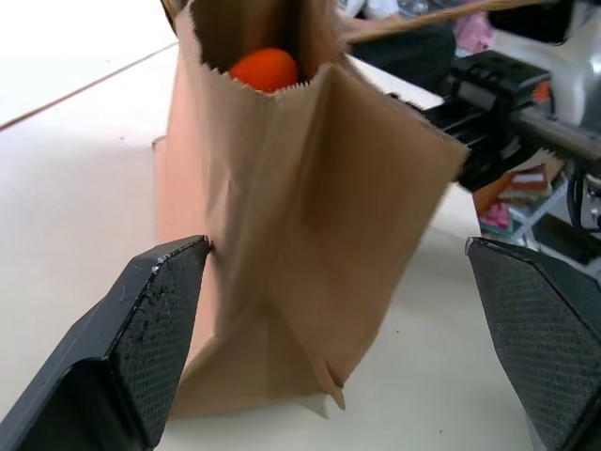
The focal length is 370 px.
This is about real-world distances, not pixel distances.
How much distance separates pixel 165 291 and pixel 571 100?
198 millimetres

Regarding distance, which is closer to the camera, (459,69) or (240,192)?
(240,192)

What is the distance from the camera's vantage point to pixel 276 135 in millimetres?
78

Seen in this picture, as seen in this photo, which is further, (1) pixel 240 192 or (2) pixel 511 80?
(2) pixel 511 80

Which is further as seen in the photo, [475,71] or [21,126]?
[21,126]

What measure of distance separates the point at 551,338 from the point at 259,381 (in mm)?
126

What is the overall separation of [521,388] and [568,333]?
0.067ft

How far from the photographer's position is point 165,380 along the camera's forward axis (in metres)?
0.07

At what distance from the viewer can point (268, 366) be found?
0.535 feet

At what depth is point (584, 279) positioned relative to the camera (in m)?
0.07

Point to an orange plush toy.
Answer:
(266, 69)

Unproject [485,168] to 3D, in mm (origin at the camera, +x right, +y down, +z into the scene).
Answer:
(93, -30, 187)

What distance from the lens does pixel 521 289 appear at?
0.08 m

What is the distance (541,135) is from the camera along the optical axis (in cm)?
15.9

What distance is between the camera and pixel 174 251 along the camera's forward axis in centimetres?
8.0

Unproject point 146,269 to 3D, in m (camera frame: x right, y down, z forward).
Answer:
(-0.030, 0.008, 0.071)

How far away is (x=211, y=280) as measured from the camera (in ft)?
0.32

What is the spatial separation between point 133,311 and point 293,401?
0.14 m
